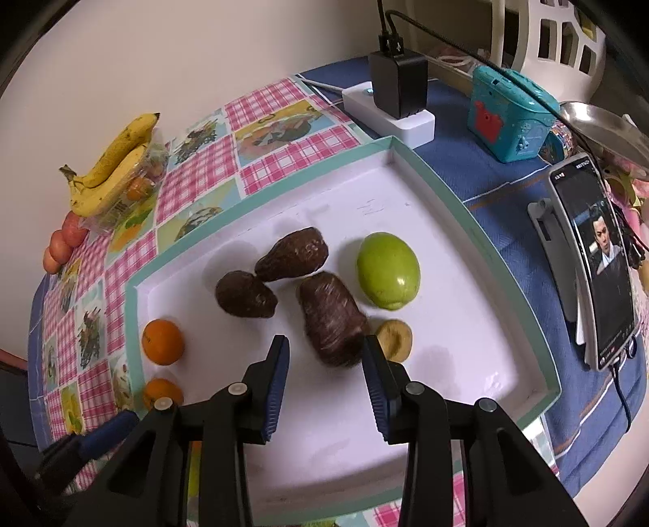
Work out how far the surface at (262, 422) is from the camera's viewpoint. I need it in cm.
6.7 cm.
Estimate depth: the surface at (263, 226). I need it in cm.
20.3 cm.
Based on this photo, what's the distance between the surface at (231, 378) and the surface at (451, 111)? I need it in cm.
35.8 cm.
